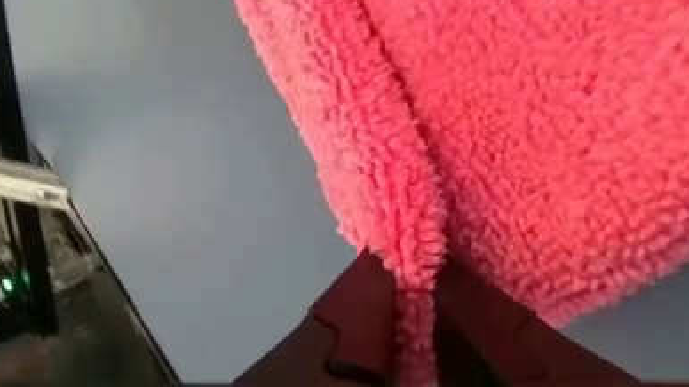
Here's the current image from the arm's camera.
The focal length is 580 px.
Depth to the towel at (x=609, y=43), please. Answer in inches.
3.6 inches

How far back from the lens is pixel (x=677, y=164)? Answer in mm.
86 millimetres

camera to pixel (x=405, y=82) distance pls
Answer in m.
0.114 metres

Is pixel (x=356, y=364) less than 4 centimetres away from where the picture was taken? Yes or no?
No

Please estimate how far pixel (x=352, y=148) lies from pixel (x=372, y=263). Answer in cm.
2.4 centimetres

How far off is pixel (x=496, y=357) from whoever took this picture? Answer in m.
0.064 metres

